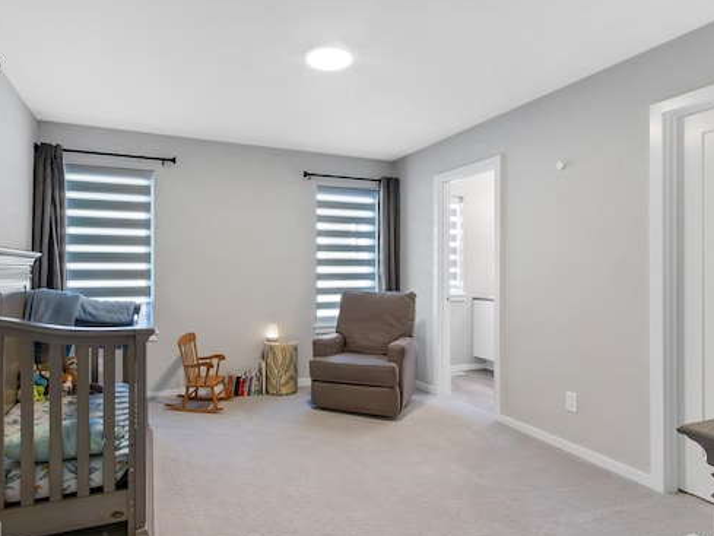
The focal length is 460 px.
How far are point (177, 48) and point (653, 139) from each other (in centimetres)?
267

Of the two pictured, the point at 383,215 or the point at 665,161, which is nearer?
the point at 665,161

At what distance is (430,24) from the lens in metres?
2.28

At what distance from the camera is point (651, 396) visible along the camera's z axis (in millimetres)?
2652

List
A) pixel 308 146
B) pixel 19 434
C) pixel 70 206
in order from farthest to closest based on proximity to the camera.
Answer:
pixel 308 146
pixel 70 206
pixel 19 434

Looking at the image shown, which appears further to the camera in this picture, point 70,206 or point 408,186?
point 408,186

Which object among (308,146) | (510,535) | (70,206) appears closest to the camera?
(510,535)

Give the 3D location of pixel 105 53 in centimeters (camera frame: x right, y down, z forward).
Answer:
(-142, -121, 247)

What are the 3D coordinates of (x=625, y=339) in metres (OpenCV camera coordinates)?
(1.55, 0.41, 2.81)

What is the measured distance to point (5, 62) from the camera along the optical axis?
252 cm

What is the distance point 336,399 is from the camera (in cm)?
380

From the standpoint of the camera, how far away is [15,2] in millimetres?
1956

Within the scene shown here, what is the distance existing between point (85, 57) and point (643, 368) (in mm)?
3635

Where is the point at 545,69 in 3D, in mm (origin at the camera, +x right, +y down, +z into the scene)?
(1135, -1210, 2864)

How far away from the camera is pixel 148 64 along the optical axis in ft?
8.64

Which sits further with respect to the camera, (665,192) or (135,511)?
(665,192)

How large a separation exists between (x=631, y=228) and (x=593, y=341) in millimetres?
730

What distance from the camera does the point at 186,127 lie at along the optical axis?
12.7 feet

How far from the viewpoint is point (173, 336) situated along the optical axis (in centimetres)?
412

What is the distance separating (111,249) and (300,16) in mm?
2776

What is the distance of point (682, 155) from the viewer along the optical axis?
257 cm

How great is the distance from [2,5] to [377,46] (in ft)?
5.95

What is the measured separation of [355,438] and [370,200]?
8.85 feet
